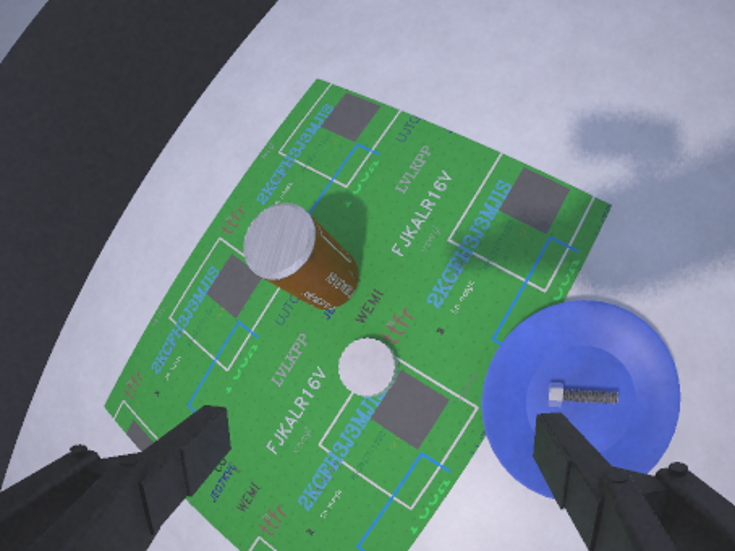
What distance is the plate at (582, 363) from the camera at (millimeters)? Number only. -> 391
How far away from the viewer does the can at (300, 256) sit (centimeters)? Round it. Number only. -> 37
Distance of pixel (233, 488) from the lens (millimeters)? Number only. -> 457
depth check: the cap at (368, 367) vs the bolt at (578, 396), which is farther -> cap
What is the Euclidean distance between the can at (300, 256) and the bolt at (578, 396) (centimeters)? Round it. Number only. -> 26
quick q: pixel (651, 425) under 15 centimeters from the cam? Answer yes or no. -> No
